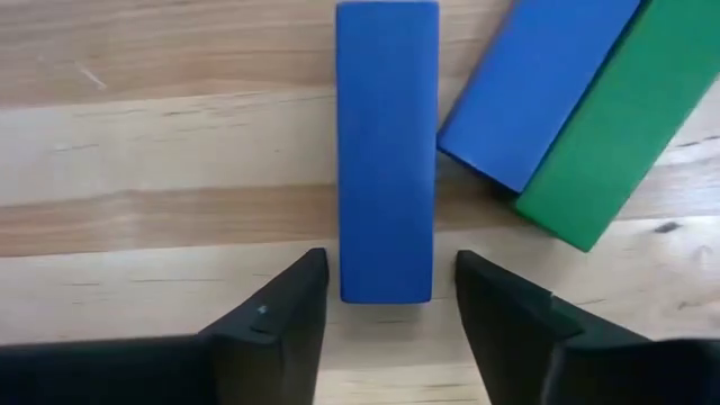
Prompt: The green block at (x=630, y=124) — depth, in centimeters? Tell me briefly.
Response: Measured from the camera, the green block at (x=630, y=124) is 8.7 centimeters away.

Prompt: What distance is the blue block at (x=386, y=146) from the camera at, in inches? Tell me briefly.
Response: The blue block at (x=386, y=146) lies at roughly 3.3 inches from the camera.

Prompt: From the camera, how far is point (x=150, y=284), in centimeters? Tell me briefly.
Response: The z-distance from the camera to point (x=150, y=284) is 10.8 centimeters.

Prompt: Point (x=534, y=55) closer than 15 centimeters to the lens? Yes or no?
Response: yes

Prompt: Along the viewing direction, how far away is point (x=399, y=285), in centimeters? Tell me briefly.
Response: The camera sees point (x=399, y=285) at a depth of 9.0 centimeters.

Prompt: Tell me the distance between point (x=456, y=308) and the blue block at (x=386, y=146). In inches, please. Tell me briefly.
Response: From point (x=456, y=308) to the blue block at (x=386, y=146) it is 2.2 inches.

